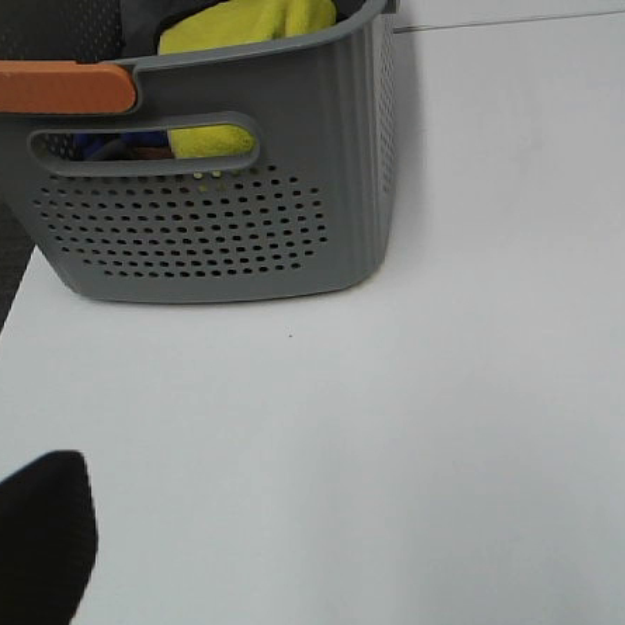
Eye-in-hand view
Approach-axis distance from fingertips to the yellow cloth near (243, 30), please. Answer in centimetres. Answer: Something like 41.1 cm.
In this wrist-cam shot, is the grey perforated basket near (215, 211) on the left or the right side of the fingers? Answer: Hmm, left.
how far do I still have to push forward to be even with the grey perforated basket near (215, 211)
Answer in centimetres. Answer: Approx. 28.8 cm.
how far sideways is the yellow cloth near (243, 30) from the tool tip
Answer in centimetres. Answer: Just about 7.3 cm left.
